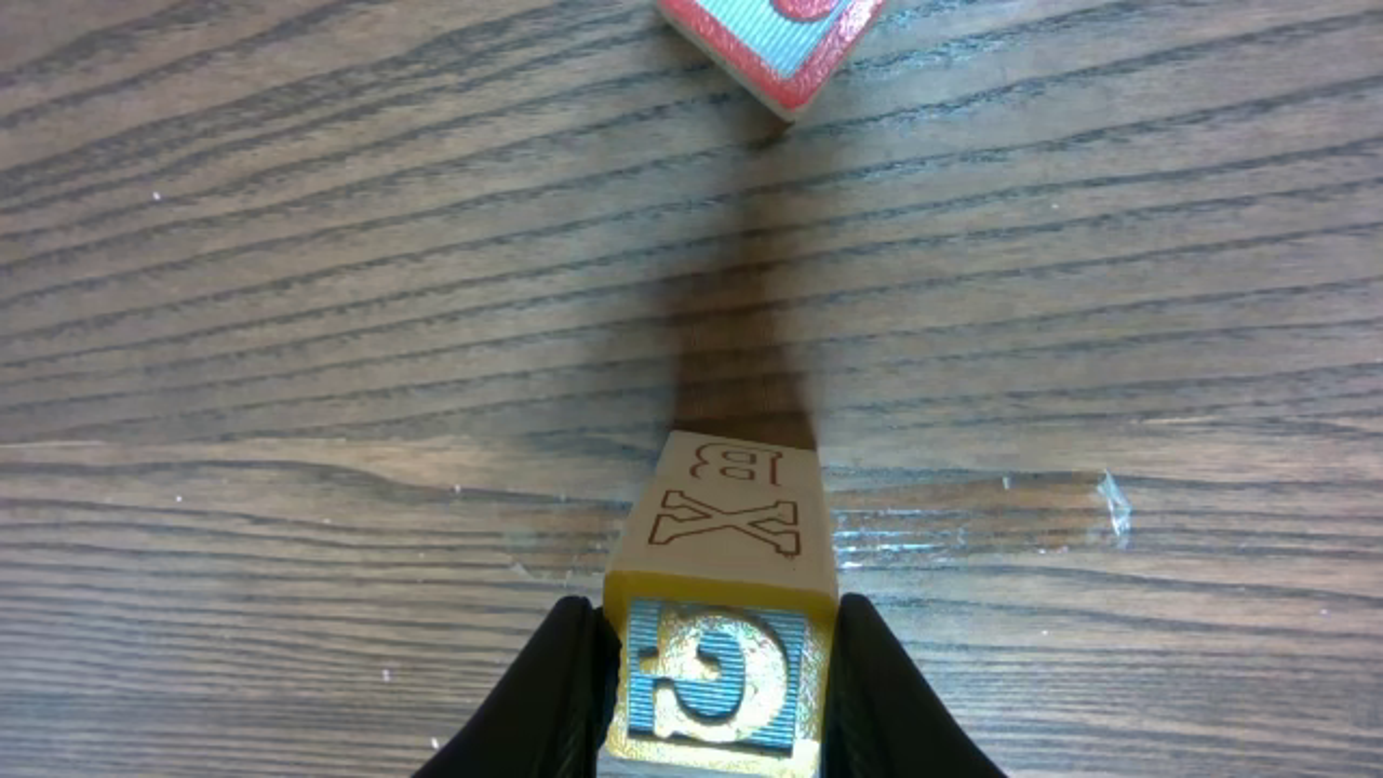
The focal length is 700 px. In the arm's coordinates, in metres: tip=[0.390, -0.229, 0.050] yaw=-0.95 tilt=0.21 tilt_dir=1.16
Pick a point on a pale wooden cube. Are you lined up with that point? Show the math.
Pale wooden cube: at (722, 562)
Going straight down, the gripper lands at: (686, 639)
Offset right in the image ≈ 0.005 m
Offset up in the image ≈ 0.010 m
Image right, in the arm's axes = (cos(yaw), sin(yaw)) = (cos(-0.95), sin(-0.95)) = (0.582, -0.813)
Image up, in the arm's axes = (-sin(yaw), cos(yaw)) = (0.813, 0.582)
Move = offset right · image right + offset up · image up = 0.005 · (0.582, -0.813) + 0.010 · (0.813, 0.582) = (0.011, 0.002) m
Goal = tip + move = (0.390, -0.229) + (0.011, 0.002) = (0.401, -0.227) m
Distance to move = √(0.011² + 0.002²) = 0.011 m
Lined up (within 0.02 m)? 0.011 < 0.02, so yes
